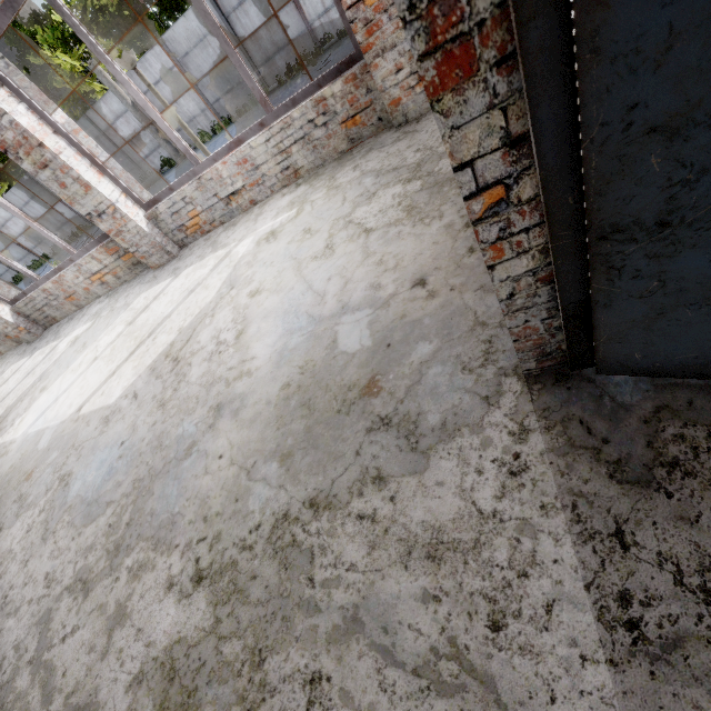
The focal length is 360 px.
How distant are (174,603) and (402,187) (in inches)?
145

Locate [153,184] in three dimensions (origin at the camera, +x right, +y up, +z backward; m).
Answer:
(-10.67, 9.02, -18.81)

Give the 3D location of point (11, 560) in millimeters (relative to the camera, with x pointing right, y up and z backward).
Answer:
(-3225, -1922, -3334)

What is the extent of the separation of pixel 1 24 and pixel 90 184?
161 cm

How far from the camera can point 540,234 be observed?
3.73 ft

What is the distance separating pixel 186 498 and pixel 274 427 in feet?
2.79

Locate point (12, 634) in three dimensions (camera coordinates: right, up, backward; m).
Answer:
(-2.64, -2.15, -2.74)

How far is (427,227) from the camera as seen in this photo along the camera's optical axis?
2.86 m

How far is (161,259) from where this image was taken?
5859 millimetres

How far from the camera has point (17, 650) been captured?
2.62 m

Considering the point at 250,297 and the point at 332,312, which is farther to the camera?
the point at 250,297

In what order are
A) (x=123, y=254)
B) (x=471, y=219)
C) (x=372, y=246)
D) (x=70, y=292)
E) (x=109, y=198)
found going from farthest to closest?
(x=70, y=292) → (x=123, y=254) → (x=109, y=198) → (x=372, y=246) → (x=471, y=219)

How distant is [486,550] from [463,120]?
1.54 metres

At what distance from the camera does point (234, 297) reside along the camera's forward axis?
395cm

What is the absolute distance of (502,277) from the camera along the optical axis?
128 cm

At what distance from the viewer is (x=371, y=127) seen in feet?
14.2

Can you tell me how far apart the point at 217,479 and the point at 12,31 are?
28.8 meters

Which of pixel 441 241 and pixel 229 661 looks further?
pixel 441 241

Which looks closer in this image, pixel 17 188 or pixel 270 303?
pixel 270 303

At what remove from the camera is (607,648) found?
116 cm

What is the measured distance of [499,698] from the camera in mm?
1226

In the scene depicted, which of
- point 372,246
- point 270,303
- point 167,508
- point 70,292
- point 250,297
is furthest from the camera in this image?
point 70,292

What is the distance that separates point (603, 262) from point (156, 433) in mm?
3513
